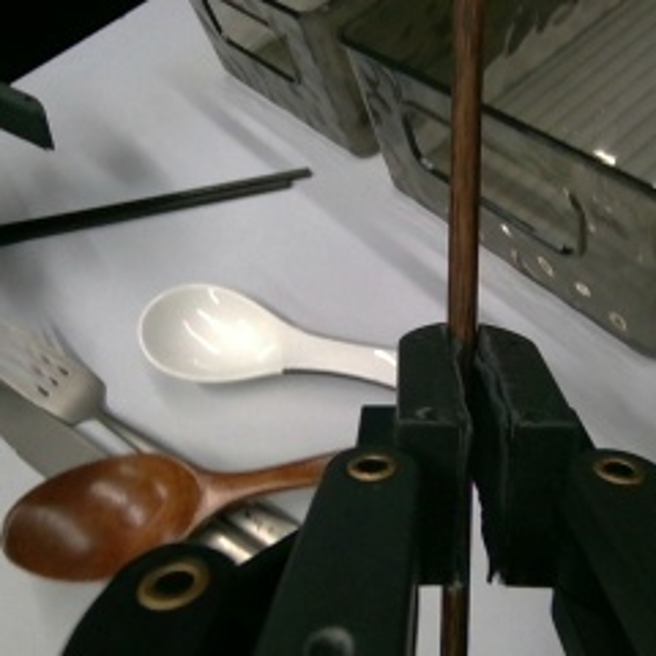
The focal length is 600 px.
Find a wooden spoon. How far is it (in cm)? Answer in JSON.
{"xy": [127, 504], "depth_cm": 19.9}
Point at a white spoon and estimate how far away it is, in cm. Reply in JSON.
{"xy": [214, 340], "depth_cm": 24.1}
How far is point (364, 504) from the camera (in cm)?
6.3
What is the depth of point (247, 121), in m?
0.341
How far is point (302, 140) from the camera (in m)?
0.317
